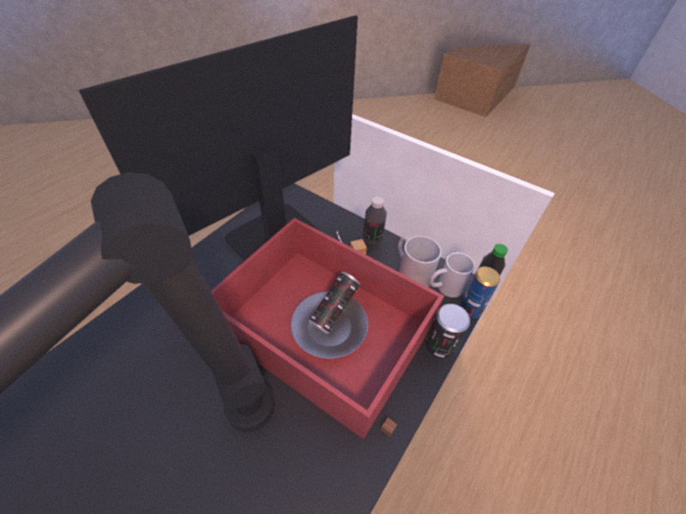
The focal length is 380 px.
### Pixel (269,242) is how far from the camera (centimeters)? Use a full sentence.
Pixel (269,242) has a depth from the camera of 87.1 cm.

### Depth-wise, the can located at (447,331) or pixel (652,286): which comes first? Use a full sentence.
When the can located at (447,331) and pixel (652,286) are compared by distance to the camera, the closer is the can located at (447,331).

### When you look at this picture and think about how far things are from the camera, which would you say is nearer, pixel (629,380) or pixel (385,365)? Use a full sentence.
Measured from the camera, the closer of pixel (629,380) and pixel (385,365) is pixel (385,365).

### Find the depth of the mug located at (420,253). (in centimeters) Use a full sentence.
The camera's distance to the mug located at (420,253) comes out to 95.6 cm.

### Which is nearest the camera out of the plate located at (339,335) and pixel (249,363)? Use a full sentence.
Between the plate located at (339,335) and pixel (249,363), the lens is nearest to pixel (249,363).

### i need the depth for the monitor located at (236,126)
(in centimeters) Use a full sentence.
The monitor located at (236,126) is at a depth of 76.0 cm.

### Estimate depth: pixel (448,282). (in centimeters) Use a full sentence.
The picture puts pixel (448,282) at a depth of 90.0 cm.

